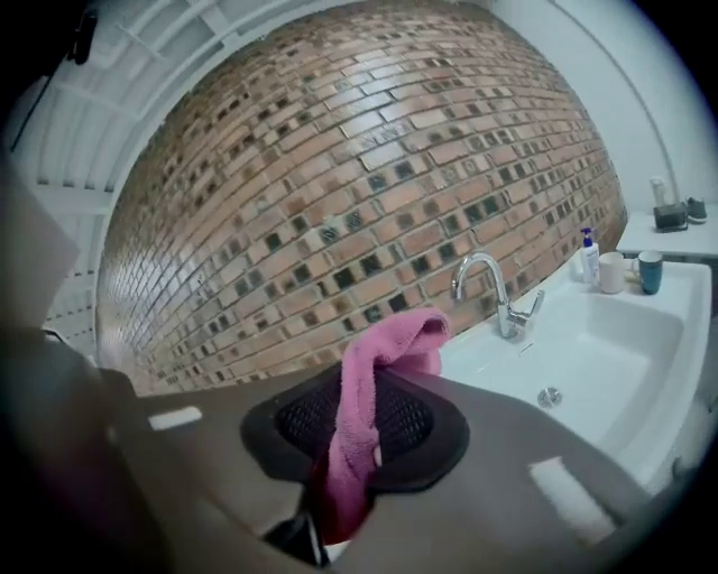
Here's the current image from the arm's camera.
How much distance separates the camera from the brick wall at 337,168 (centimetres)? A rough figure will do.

Depth: 39 cm.

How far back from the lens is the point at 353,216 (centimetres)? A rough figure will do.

That's 41 cm.

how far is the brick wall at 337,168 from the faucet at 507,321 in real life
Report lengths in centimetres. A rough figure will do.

About 58 cm apart.

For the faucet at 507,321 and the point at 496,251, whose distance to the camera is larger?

the point at 496,251

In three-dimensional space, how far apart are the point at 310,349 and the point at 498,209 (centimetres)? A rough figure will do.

The distance is about 68 cm.

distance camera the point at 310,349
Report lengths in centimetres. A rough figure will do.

Maybe 47 cm.

